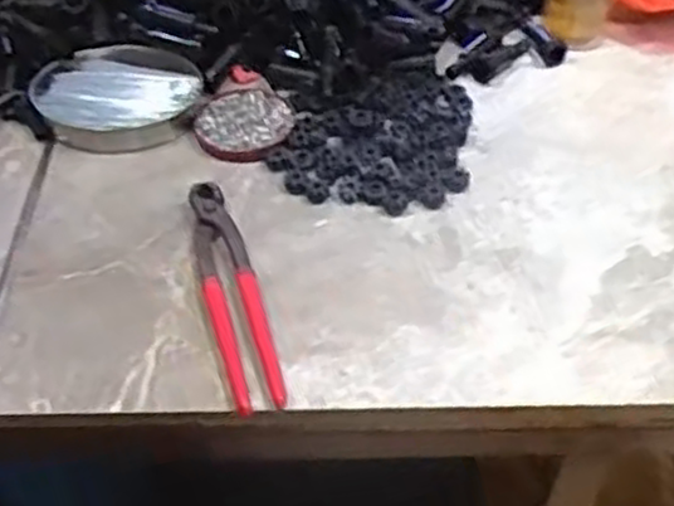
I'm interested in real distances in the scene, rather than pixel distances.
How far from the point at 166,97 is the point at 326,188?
157mm

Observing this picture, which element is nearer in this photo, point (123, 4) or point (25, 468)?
point (25, 468)

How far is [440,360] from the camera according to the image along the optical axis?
1.968ft

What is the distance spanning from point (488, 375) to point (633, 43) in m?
0.411

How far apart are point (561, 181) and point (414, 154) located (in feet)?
0.382

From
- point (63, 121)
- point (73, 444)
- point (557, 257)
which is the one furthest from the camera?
point (63, 121)

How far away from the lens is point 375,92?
2.527 feet

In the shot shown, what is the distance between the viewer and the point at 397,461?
620 mm

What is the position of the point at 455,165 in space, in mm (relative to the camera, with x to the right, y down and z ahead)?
(93, -68, 720)

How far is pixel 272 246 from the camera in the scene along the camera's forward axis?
673mm

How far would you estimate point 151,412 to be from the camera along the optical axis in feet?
1.885

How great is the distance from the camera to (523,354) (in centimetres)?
60.4

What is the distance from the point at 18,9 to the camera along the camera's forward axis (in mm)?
802

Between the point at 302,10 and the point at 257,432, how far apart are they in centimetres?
36.4

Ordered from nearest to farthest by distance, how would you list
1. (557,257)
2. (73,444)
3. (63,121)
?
1. (73,444)
2. (557,257)
3. (63,121)

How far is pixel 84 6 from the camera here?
795mm

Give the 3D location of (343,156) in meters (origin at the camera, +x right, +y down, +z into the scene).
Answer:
(0.005, -0.075, 0.725)

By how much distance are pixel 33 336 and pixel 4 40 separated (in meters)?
0.297

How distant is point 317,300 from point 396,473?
13.2cm

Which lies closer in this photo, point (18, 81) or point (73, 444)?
point (73, 444)

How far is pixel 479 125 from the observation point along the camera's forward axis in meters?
0.768

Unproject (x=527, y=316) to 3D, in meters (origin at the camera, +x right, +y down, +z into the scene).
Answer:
(0.129, 0.043, 0.627)
